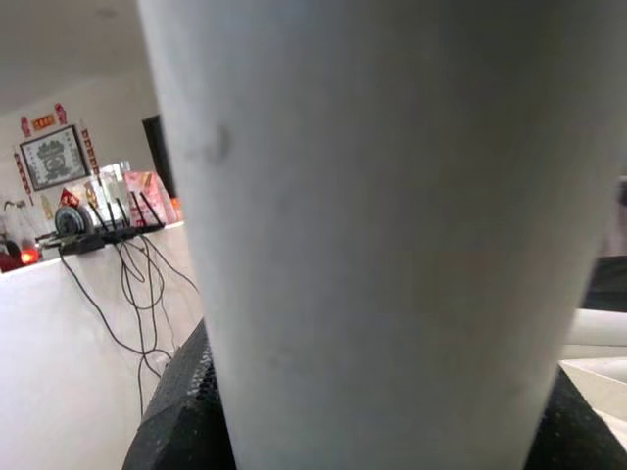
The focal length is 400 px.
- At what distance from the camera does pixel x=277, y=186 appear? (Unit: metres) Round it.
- About 0.05 m from the camera.
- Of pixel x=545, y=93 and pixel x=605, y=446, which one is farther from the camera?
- Pixel x=605, y=446.
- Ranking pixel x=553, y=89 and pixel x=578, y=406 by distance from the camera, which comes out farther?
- Pixel x=578, y=406 is deeper.
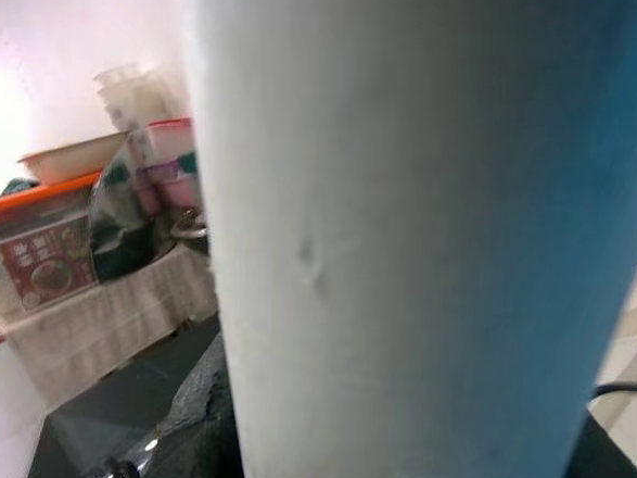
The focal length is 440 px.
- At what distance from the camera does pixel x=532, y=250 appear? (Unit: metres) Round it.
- About 0.05 m from the camera.
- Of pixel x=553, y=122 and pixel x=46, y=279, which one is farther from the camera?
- Pixel x=46, y=279.
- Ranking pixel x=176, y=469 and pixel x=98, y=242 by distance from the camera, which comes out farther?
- Pixel x=98, y=242 is deeper.
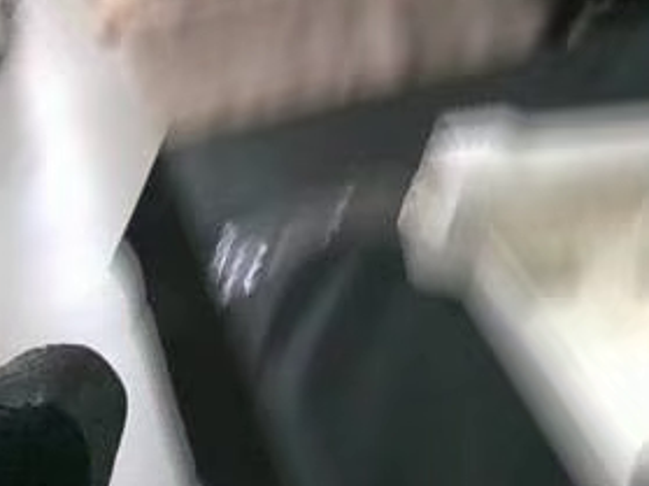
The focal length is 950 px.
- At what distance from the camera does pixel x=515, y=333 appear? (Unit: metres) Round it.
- About 0.43 m from the camera.
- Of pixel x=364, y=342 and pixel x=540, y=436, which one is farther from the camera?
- Pixel x=364, y=342.
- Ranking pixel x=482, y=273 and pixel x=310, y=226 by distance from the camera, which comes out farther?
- Pixel x=310, y=226 is deeper.
